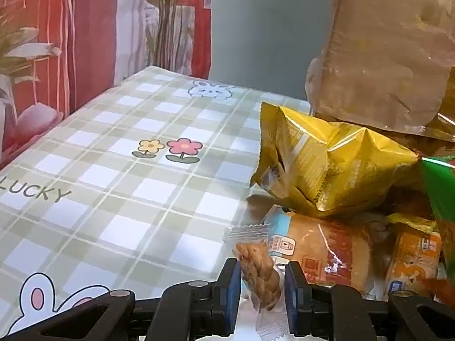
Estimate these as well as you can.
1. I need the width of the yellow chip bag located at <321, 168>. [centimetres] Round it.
about 7 centimetres
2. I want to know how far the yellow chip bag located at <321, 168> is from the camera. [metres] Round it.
about 0.25 metres
